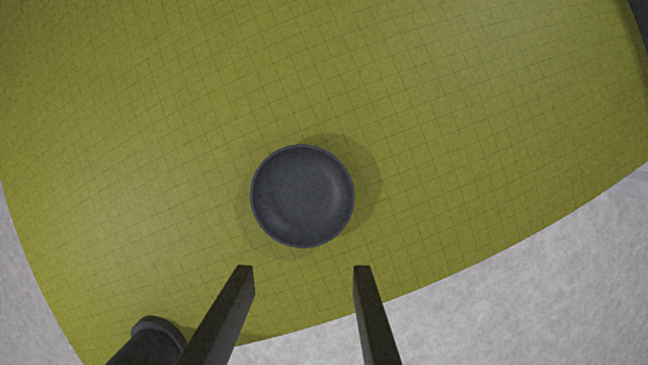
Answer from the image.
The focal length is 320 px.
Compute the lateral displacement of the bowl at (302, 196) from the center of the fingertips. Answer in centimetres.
1.4cm left.
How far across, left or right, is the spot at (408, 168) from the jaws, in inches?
3.9in right.
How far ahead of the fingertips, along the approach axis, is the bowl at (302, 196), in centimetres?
20.3cm.
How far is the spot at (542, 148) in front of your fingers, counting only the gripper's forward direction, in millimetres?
198mm.
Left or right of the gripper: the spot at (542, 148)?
Right.
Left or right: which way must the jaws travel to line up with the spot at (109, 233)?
Left.
